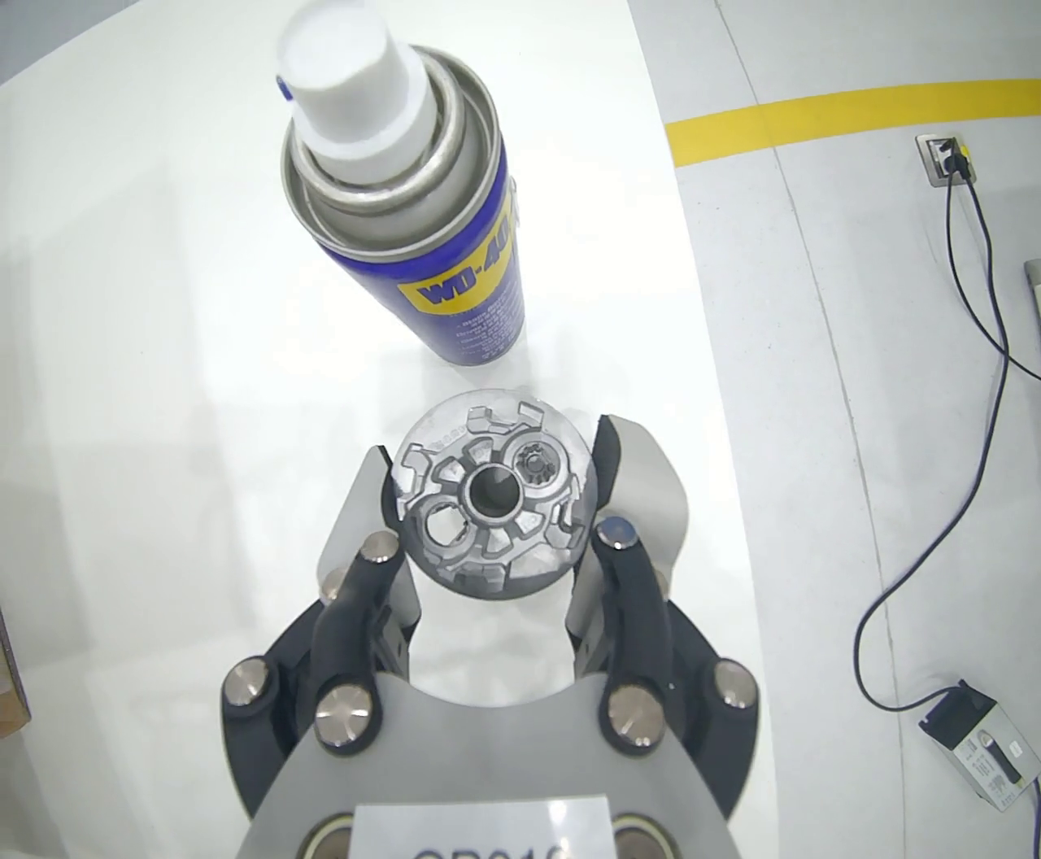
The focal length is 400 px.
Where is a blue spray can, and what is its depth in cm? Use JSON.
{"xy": [395, 174], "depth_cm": 6.6}
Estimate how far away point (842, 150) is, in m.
0.72
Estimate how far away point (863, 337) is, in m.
0.70
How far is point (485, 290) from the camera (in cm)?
10.1
